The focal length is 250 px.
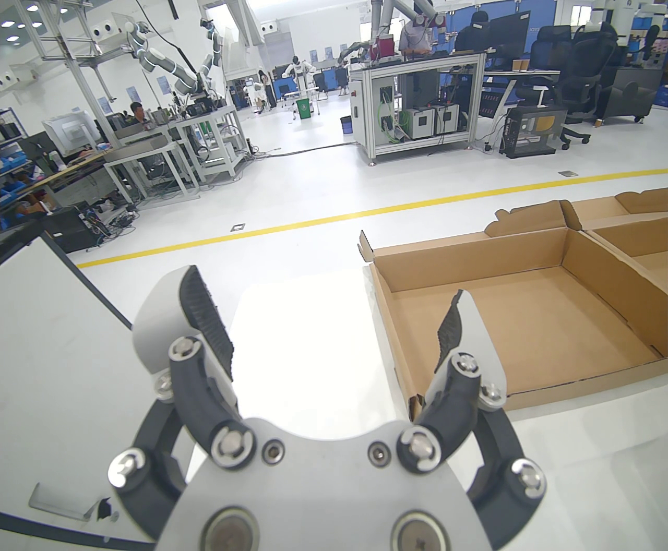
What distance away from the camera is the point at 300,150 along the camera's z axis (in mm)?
3847

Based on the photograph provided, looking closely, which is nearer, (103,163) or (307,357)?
(307,357)

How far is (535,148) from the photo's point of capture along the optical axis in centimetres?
238.2

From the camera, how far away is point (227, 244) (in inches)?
81.21

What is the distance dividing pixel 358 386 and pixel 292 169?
3313mm

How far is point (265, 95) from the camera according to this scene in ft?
19.79

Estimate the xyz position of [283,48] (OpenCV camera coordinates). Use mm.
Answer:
(-941, -5114, 5285)

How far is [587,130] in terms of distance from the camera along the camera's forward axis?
2.70 meters

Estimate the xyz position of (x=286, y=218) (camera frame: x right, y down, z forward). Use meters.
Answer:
(-0.349, -0.537, 2.236)

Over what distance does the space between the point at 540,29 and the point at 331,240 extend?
4.03 m

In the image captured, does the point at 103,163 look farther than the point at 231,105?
No

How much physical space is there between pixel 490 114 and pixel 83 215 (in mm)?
4441

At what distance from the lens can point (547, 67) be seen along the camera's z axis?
2.85 m

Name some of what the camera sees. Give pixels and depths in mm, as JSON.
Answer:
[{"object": "table", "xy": [293, 376], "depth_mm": 330}]

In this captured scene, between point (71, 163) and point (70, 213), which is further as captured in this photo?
point (71, 163)

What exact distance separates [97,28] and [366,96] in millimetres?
3501

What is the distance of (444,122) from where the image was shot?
2.72 metres

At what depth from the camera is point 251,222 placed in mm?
2309
